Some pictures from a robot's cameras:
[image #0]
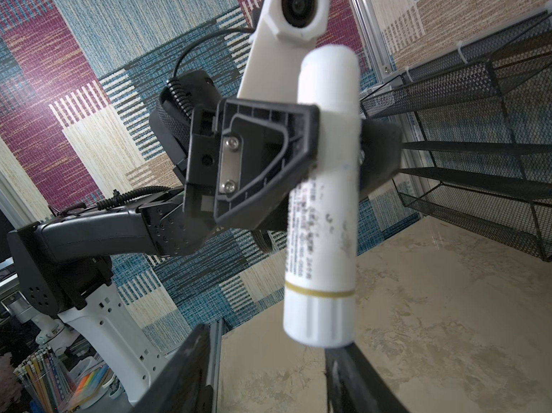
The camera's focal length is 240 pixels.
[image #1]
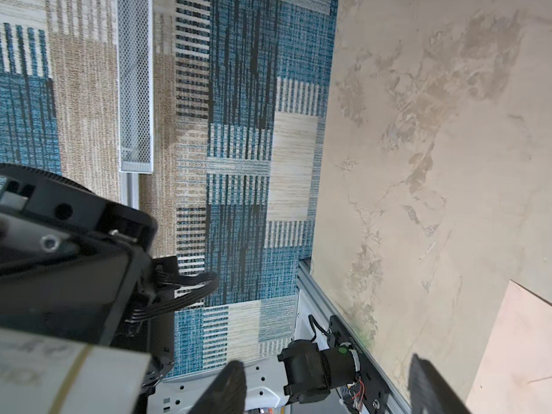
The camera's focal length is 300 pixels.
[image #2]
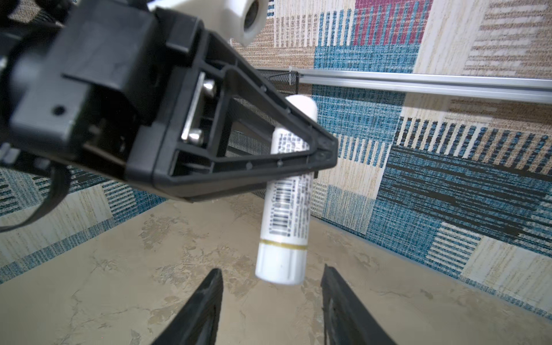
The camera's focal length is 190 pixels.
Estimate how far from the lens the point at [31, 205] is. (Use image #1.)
14.9cm.

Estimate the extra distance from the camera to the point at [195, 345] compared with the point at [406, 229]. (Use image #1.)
40.4cm.

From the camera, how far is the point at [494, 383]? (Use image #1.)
28.8cm.

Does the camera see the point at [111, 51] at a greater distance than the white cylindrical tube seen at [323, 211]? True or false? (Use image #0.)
True.

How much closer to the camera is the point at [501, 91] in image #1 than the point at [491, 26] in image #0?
13.8cm.

